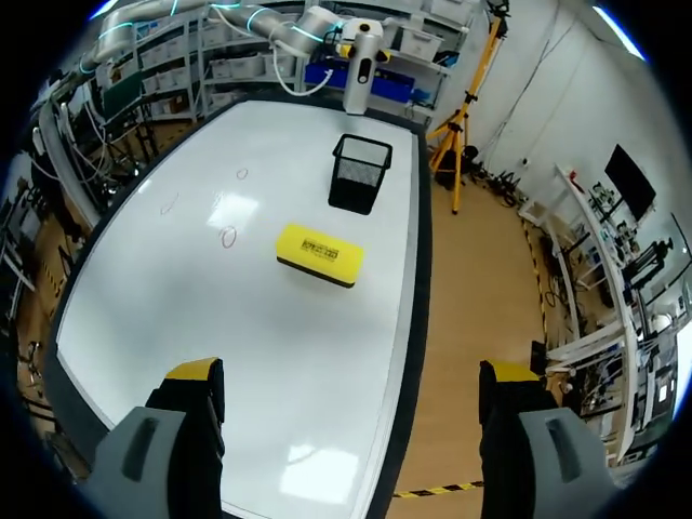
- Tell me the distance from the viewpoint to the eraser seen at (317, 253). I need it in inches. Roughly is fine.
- The camera is 11 inches from the eraser seen at (317, 253).
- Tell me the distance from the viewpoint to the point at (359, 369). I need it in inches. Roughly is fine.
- The camera is 9 inches from the point at (359, 369).
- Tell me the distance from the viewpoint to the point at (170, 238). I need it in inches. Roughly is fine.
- The camera is 11 inches from the point at (170, 238).
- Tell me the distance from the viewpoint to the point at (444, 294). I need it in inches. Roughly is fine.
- The camera is 50 inches from the point at (444, 294).
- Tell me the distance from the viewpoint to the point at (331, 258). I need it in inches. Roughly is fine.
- The camera is 11 inches from the point at (331, 258).
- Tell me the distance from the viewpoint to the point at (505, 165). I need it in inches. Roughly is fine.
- The camera is 81 inches from the point at (505, 165).
